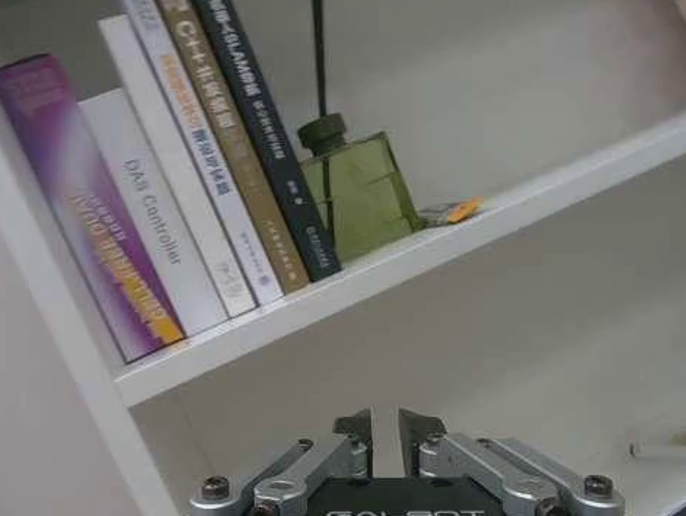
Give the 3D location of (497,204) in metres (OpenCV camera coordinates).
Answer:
(0.114, -0.039, 0.424)

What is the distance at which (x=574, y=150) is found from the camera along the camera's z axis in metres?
0.678

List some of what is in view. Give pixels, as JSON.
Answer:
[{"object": "green glass bottle", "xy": [360, 194]}]

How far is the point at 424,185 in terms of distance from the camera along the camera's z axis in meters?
0.630

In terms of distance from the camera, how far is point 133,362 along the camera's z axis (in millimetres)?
380

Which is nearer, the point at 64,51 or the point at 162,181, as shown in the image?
the point at 162,181

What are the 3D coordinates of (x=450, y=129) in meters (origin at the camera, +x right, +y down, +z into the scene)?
(0.119, -0.141, 0.640)

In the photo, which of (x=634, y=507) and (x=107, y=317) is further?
(x=634, y=507)

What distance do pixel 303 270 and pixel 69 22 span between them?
1.146 feet

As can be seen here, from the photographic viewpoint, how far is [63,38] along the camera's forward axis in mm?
546

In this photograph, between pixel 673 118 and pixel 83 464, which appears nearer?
pixel 83 464

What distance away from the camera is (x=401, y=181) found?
486mm

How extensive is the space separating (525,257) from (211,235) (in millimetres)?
401

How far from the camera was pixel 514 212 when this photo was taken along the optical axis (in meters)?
0.388

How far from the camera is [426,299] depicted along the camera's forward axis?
2.055 ft

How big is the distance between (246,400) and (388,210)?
0.244 metres

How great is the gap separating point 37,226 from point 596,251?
0.597 meters

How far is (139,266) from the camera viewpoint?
0.384 metres
